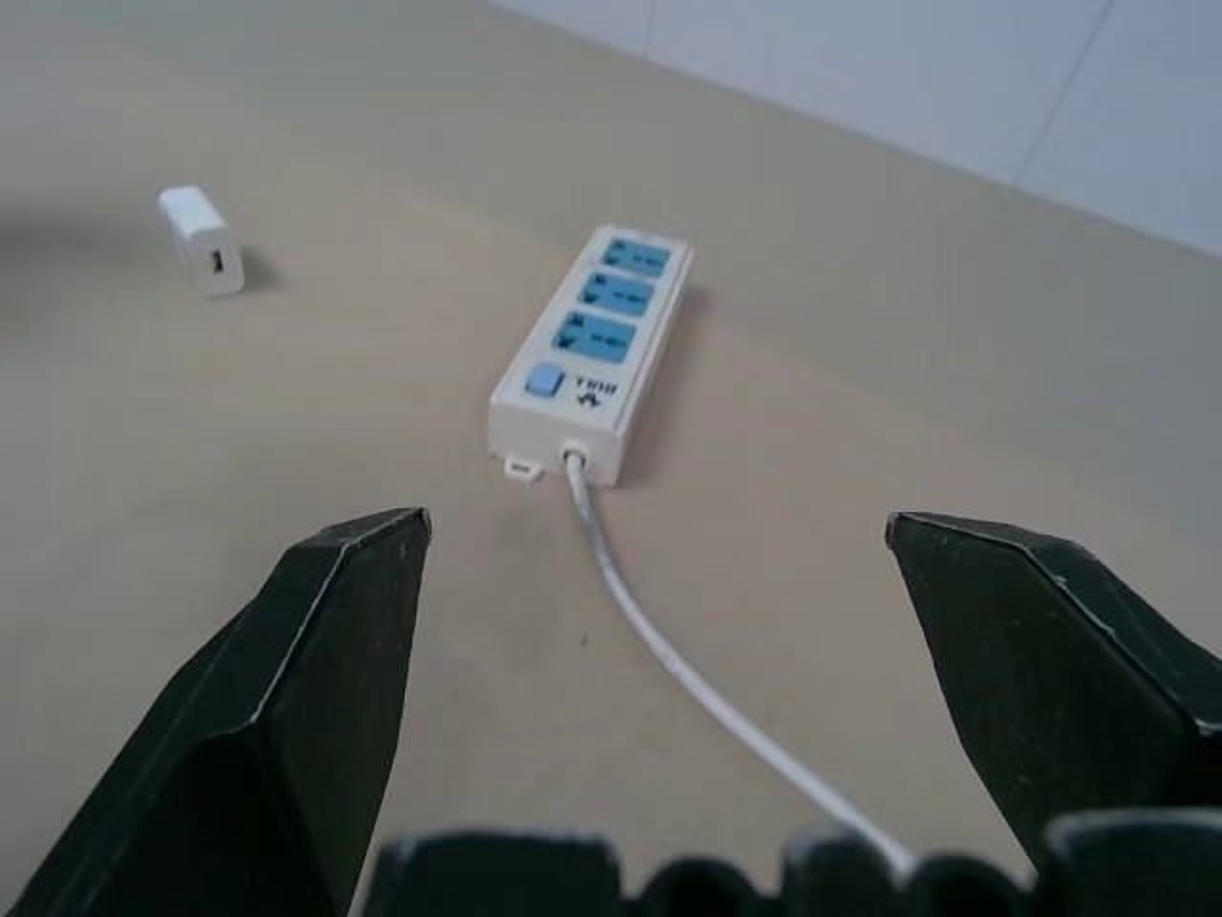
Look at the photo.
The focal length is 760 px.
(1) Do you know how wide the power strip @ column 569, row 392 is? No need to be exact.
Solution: 2 in
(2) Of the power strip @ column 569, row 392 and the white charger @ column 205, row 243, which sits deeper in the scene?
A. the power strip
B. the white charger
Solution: B
